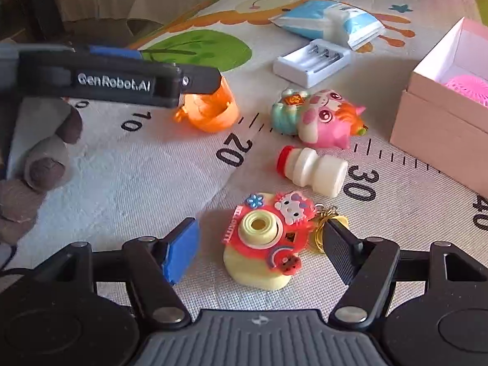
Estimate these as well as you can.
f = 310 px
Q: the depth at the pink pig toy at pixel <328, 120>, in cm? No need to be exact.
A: 21 cm
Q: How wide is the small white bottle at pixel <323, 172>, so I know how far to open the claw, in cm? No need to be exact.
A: 2 cm
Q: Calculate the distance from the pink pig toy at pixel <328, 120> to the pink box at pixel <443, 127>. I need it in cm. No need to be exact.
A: 8 cm
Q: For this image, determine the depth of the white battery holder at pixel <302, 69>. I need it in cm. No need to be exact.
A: 29 cm
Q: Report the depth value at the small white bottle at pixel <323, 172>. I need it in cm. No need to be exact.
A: 20 cm
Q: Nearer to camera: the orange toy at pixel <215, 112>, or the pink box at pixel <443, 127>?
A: The pink box
